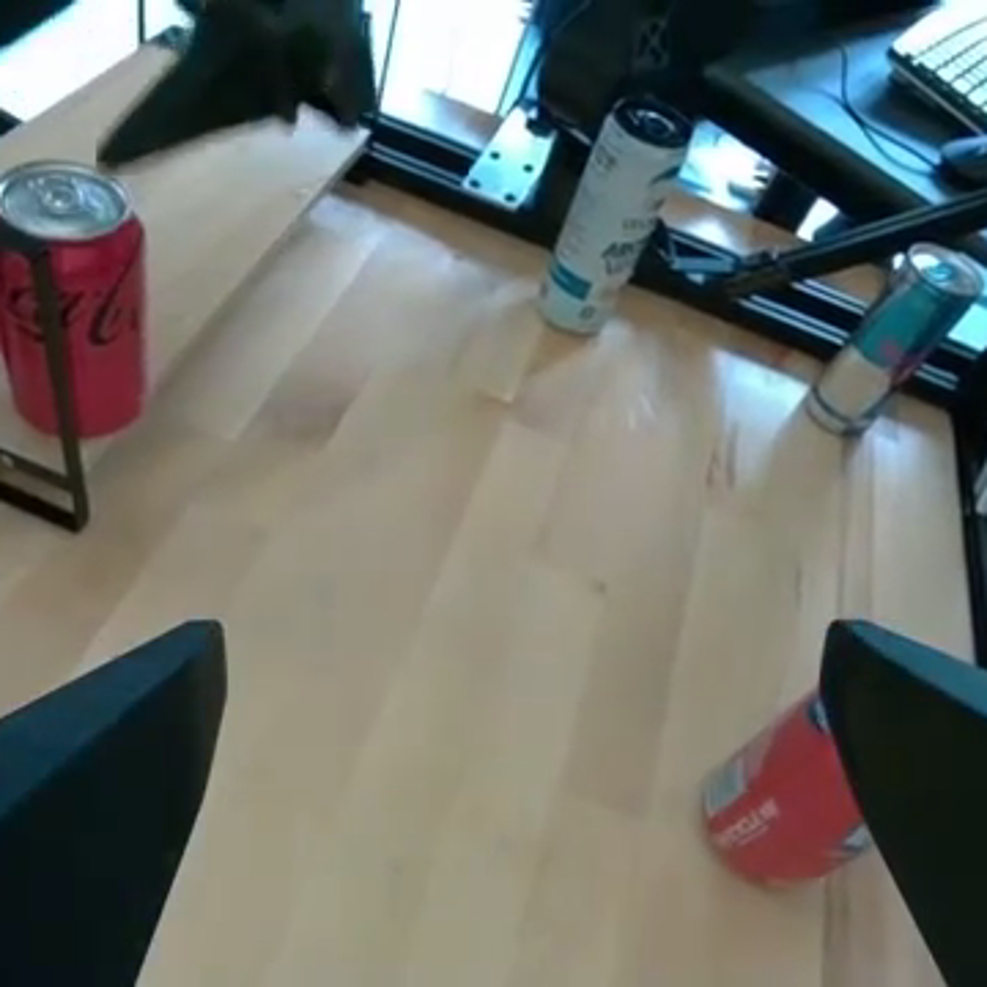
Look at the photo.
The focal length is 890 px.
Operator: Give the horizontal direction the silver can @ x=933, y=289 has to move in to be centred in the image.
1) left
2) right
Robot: 1) left
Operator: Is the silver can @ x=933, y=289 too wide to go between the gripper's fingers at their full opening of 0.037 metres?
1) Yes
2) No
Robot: 1) Yes
